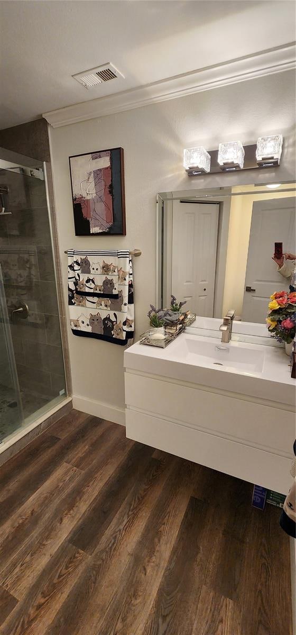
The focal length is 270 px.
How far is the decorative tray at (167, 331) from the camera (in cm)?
162.5
